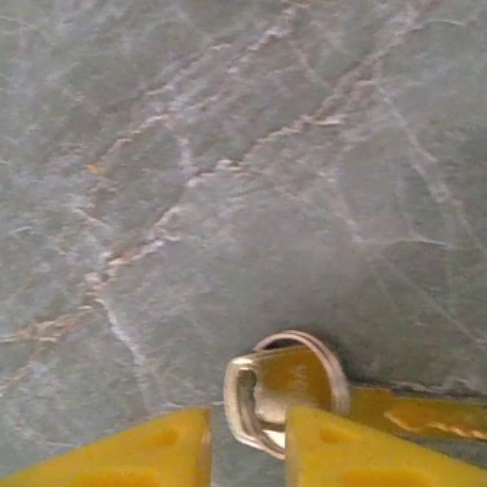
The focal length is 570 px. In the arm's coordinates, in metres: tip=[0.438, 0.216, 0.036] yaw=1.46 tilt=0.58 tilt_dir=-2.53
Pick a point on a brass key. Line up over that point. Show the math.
Brass key: pixel (387, 407)
Going straight down, the gripper lands at: (277, 408)
Gap right in the picture ≈ 0.020 m
Gap up in the picture ≈ 0.002 m
Picture right, in the arm's axes = (cos(yaw), sin(yaw)) = (cos(1.46), sin(1.46)) = (0.111, 0.994)
Picture up, in the arm's axes = (-sin(yaw), cos(yaw)) = (-0.994, 0.111)
Move = gap right × picture right + gap up × picture up = 0.020 × (0.111, 0.994) + 0.002 × (-0.994, 0.111) = (0.000, 0.020) m
Target = tip + move = (0.438, 0.216) + (0.000, 0.020) = (0.438, 0.236) m
Distance to move = √(0.000² + 0.020²) = 0.02000 m
Lined up to begin with (within 0.02 m)? 0.02000 ≥ 0.02, so no
